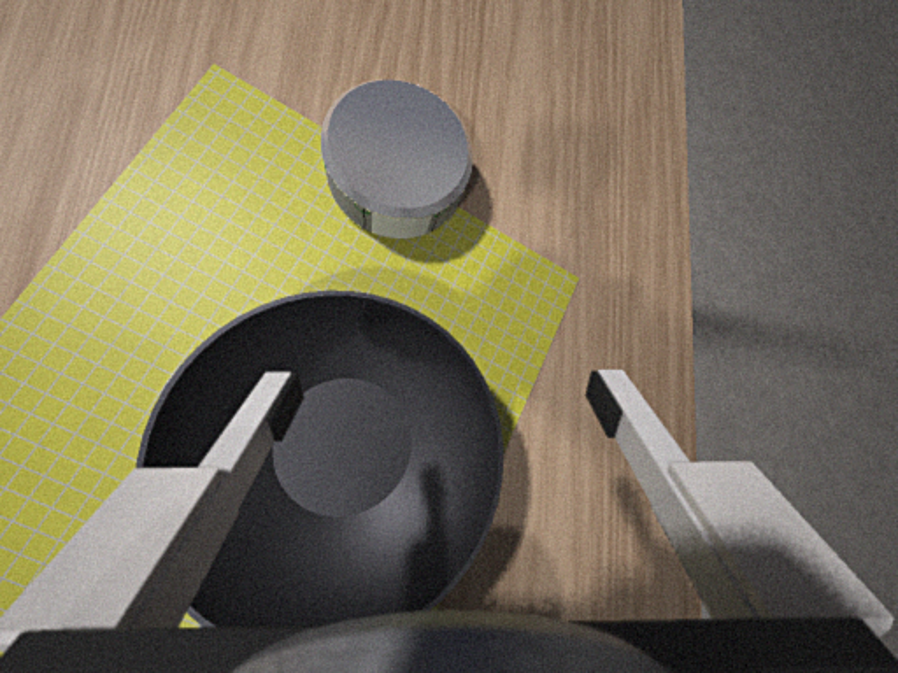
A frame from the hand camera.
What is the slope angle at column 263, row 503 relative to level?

34°

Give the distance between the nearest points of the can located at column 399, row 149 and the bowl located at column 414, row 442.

0.051 m

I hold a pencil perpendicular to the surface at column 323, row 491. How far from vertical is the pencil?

0°

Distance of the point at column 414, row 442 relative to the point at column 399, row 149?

0.163 m

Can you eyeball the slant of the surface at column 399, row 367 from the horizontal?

37°

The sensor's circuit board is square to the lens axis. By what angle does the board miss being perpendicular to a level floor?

75°

